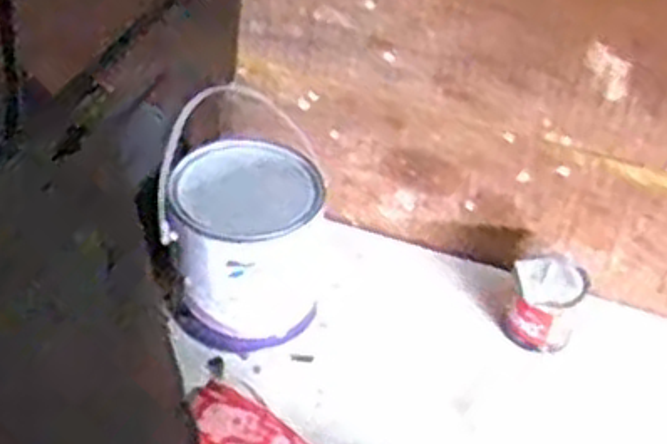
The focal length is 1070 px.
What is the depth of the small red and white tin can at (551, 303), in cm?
104.8
